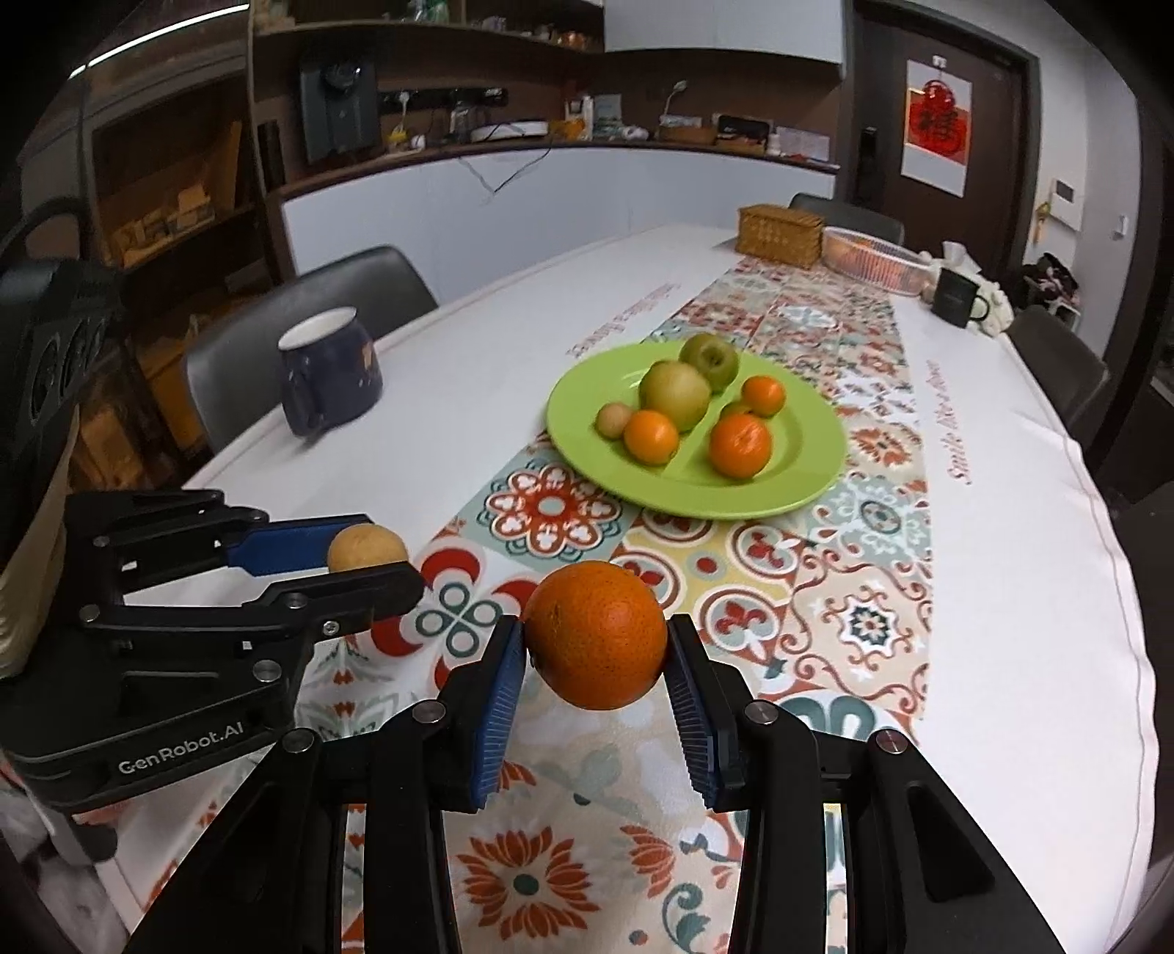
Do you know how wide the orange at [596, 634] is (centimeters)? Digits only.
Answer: 3.4
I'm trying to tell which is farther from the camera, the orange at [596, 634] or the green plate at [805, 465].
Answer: green plate
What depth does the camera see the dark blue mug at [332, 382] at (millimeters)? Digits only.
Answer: 321
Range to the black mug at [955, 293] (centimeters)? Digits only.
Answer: 55.4
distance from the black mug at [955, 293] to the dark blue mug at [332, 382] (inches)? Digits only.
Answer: 37.2
